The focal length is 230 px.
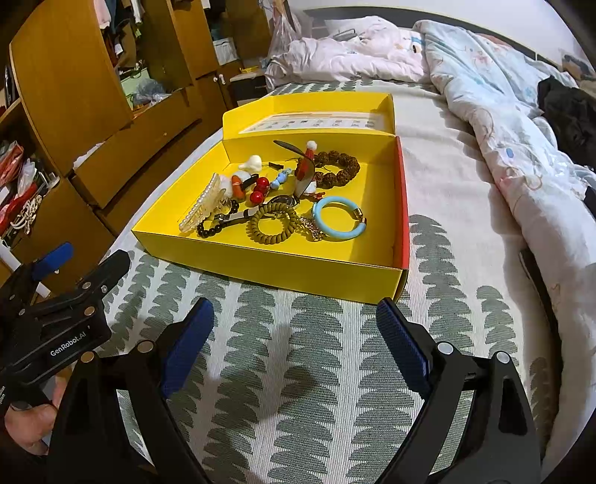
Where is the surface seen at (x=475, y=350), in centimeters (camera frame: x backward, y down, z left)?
(-14.5, 10.4, -16.8)

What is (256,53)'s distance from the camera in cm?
139.7

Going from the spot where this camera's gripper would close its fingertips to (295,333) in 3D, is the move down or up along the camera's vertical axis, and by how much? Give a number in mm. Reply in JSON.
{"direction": "down", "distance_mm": 49}

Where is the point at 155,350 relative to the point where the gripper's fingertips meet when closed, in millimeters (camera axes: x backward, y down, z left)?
(61, 6, 53)

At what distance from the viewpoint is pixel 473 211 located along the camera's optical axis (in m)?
0.250

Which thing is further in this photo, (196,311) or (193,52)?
(193,52)

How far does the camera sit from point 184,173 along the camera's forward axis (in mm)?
346

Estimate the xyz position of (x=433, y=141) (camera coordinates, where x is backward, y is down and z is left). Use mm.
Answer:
(-369, -194, -278)

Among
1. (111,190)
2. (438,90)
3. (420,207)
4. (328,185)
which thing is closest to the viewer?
(420,207)

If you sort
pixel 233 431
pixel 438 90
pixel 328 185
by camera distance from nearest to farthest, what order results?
pixel 233 431, pixel 328 185, pixel 438 90

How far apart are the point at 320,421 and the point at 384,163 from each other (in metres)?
0.363

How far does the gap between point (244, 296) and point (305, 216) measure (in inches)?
4.78

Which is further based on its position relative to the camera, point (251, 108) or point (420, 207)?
point (251, 108)

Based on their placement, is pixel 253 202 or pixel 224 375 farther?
pixel 253 202

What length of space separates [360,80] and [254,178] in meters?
0.684

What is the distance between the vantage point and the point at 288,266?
0.623 feet

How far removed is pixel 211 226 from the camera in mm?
311

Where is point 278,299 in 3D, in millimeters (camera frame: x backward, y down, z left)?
(-222, 60, 15)

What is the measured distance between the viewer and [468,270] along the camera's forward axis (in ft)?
0.651

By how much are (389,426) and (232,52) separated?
2199 millimetres

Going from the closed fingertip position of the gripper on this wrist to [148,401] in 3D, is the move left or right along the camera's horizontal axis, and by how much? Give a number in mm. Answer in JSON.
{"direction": "left", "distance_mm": 44}

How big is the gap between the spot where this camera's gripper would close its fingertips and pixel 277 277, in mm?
82

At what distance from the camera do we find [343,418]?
14.2 centimetres

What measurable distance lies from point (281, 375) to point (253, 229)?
0.166 m

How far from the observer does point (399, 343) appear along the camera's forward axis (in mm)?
86

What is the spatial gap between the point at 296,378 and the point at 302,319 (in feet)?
0.180

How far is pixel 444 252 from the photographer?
0.713 ft
